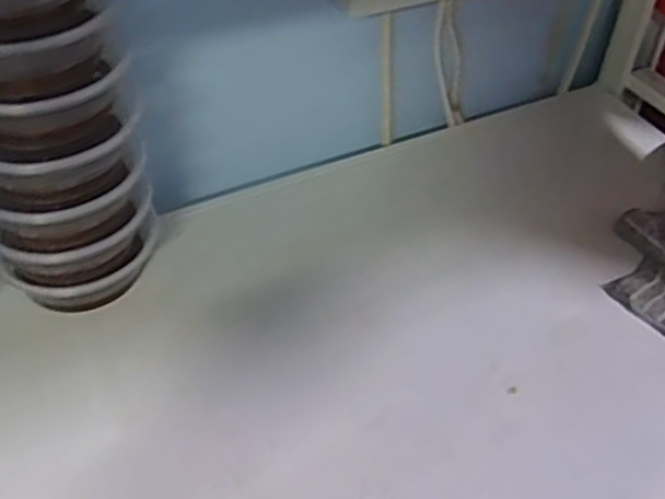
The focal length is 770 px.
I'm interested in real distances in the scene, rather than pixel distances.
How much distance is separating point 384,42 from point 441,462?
0.335 m

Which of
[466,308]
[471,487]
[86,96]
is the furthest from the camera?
[466,308]

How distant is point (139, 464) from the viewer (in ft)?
1.579

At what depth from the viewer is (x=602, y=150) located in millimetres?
738

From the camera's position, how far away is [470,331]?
570 millimetres

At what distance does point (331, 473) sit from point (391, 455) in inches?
1.57

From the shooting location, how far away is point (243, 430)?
1.654ft

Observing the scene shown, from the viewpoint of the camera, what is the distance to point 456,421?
52.3 centimetres

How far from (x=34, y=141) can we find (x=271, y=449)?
0.237m

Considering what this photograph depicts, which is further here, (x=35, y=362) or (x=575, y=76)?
(x=575, y=76)

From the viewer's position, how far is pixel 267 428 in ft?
1.661

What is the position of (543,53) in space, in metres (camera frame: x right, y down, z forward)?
(0.216, -0.203, 0.775)

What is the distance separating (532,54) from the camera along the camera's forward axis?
0.772 meters

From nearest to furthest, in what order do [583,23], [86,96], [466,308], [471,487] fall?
[86,96]
[471,487]
[466,308]
[583,23]

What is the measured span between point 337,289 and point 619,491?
228 millimetres

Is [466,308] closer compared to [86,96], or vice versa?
[86,96]

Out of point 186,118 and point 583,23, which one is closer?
point 186,118

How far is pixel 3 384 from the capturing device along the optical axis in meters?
0.501

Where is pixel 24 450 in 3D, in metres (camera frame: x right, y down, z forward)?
(-0.185, 0.118, 0.474)

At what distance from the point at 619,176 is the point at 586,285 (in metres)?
0.162

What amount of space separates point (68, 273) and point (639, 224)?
442 mm

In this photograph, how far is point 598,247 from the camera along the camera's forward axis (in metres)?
0.644

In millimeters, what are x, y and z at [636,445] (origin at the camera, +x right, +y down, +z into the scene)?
(193, 122, 512)
